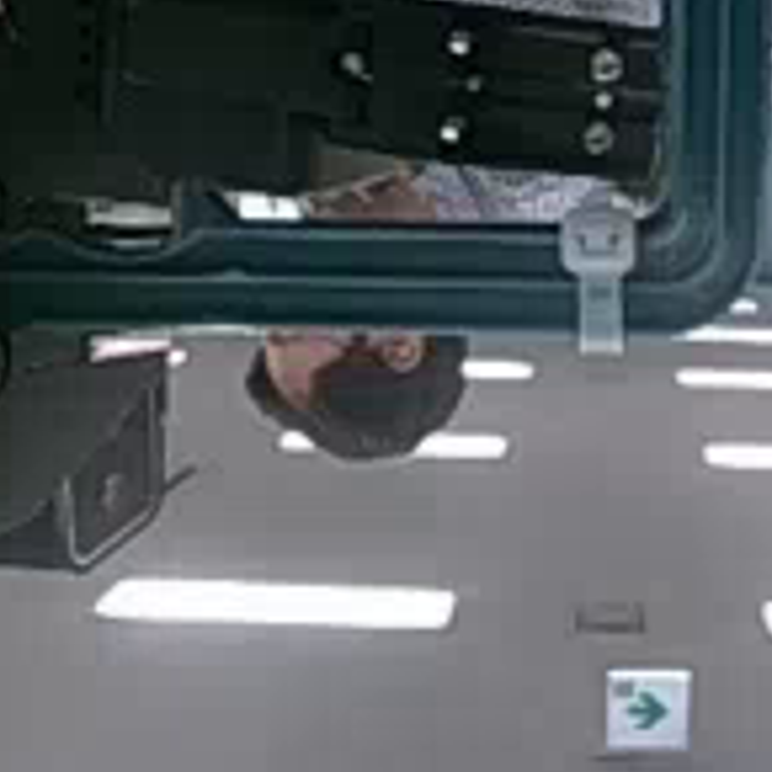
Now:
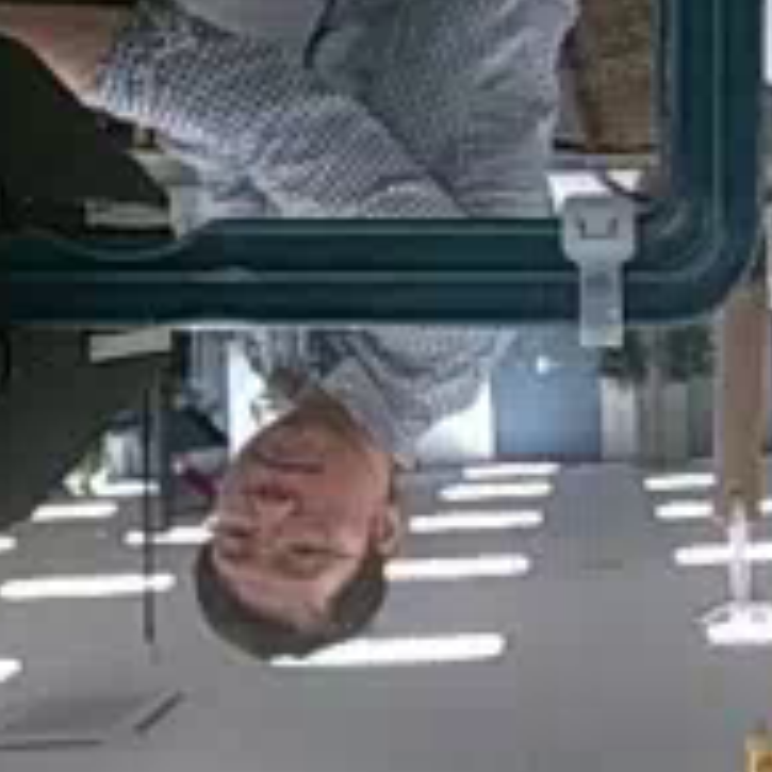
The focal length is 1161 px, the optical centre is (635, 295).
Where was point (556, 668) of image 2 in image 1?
[558, 473]
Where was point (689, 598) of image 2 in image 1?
[697, 419]
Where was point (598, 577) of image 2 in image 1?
[602, 389]
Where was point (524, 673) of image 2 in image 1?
[527, 476]
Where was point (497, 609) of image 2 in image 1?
[500, 413]
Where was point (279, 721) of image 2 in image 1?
[291, 501]
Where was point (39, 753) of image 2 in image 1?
hidden
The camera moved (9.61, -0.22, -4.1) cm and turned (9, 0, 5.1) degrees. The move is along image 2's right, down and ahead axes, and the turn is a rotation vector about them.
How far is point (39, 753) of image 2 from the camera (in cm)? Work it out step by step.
Match in image 1: hidden, so can't triangulate
Estimated depth ≈ 367.0 cm
